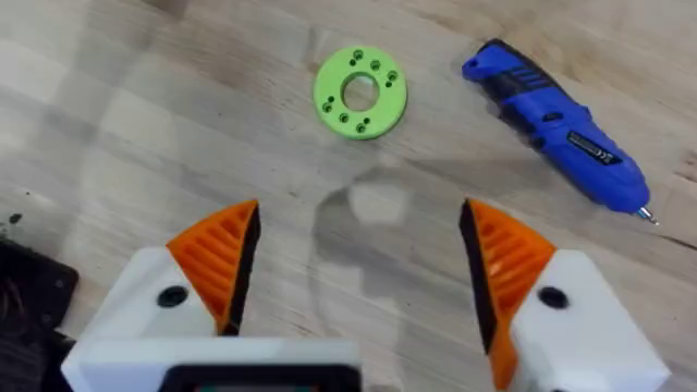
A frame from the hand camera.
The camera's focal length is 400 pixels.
**In this image, is the green disc narrower than 6 cm?**
no

**What's the span of the blue screwdriver along its longest direction? I need it in cm.**
approximately 20.0 cm

**For this image, determine the depth of the green disc. I need it in cm.**
approximately 38.1 cm

